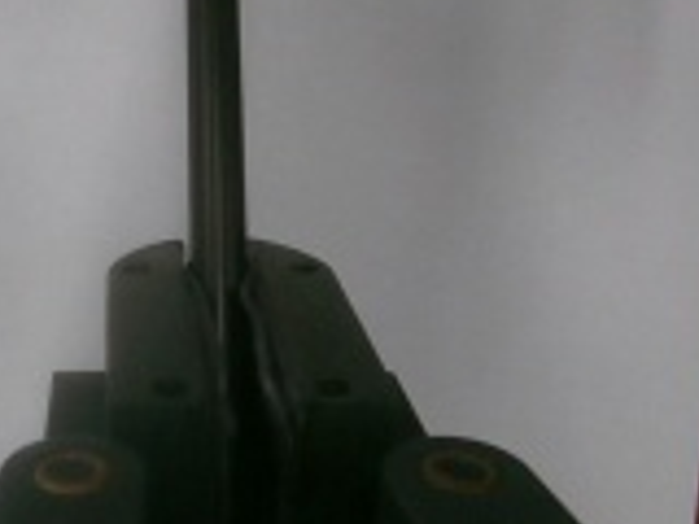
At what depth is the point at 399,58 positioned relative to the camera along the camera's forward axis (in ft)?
0.586

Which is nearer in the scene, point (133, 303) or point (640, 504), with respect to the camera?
point (133, 303)

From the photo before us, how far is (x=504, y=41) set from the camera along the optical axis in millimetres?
188

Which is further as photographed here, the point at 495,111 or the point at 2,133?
the point at 495,111

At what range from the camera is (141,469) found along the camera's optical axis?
7.0 cm

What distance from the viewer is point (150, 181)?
15.5 cm

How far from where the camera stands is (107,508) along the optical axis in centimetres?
6.5

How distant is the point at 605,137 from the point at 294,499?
5.13 inches

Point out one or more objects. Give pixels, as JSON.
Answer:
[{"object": "rod", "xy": [211, 2]}]

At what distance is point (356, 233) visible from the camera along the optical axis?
0.547 ft

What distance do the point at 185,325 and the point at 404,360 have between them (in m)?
0.079

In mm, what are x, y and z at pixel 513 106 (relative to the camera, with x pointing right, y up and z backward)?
(28, 28, -185)

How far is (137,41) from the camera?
16.0cm

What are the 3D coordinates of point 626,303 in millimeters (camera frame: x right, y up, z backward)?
(47, -7, -184)

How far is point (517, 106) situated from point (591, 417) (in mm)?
57

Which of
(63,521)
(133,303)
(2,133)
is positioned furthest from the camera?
(2,133)

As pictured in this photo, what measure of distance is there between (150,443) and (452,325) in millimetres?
99

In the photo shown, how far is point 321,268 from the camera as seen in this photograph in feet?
0.342
